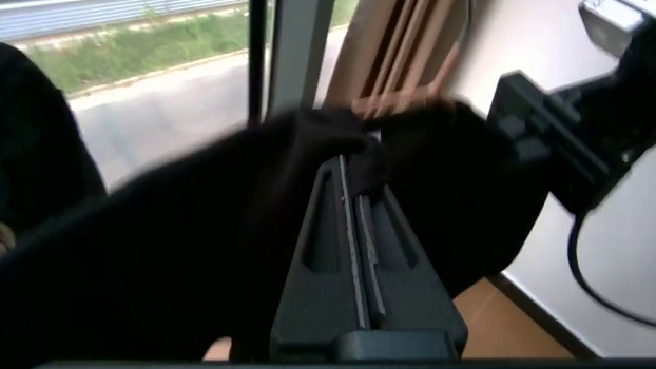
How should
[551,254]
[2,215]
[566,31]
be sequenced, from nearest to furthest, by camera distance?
[2,215], [566,31], [551,254]

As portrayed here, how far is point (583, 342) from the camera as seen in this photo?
1.30m

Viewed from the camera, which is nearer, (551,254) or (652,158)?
(652,158)

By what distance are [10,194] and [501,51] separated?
1.16 metres

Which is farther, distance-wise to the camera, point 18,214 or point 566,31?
point 566,31

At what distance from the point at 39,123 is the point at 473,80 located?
1.14 metres

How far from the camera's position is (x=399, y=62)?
1.03 m

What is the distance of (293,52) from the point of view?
2.830ft

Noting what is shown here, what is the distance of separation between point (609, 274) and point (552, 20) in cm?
84.0

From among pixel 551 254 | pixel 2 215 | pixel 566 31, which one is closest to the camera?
pixel 2 215

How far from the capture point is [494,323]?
1.39m

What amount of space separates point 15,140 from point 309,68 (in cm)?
67.5

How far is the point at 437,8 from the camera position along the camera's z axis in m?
0.94

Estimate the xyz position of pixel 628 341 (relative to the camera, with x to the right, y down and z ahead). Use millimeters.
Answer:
(1044, 547, 1184)

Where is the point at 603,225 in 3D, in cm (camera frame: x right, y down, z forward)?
(87.0, 12.9, 106.8)

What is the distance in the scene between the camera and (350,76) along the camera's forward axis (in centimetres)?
102.9

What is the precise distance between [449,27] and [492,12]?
0.13m

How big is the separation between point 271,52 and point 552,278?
51.00 inches

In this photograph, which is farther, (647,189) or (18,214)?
(647,189)

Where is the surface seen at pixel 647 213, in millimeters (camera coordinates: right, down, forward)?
(914, 84, 972)

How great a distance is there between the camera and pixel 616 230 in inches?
41.26

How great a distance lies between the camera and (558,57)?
94.3 cm

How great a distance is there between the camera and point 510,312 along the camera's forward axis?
1.44m
